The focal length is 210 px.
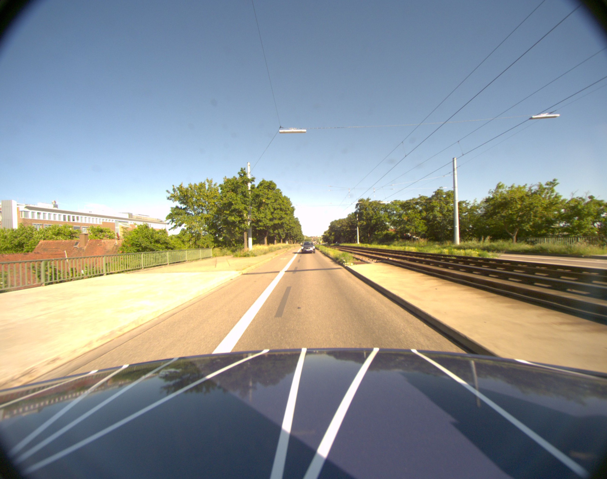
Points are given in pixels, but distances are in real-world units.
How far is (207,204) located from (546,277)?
30746 mm

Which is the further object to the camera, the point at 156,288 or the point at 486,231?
the point at 486,231

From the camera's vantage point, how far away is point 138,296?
6519 millimetres

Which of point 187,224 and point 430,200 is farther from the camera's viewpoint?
point 430,200

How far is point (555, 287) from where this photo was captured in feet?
19.5

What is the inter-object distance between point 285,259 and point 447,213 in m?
31.0

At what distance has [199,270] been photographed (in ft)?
41.3

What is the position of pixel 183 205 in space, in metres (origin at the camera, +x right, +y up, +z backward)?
(-16.10, 4.80, -28.20)

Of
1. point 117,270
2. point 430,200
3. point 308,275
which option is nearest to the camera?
point 308,275

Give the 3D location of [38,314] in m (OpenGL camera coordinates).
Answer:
(-6.25, -1.72, -5.01)

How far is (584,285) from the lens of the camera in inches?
226

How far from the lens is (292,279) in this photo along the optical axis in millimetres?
9513

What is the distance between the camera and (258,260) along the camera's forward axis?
1804 centimetres

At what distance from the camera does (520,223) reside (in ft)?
59.1

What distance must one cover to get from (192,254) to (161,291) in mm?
11506

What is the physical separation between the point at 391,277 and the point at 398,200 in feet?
166

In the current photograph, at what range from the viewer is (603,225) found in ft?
65.3

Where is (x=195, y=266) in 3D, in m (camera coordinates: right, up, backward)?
(-7.31, -1.69, -14.34)

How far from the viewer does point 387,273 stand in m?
9.39

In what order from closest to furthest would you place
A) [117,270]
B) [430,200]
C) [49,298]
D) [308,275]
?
1. [49,298]
2. [308,275]
3. [117,270]
4. [430,200]

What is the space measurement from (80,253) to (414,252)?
132 feet

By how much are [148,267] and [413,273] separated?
15701 mm

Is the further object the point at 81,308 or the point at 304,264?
the point at 304,264
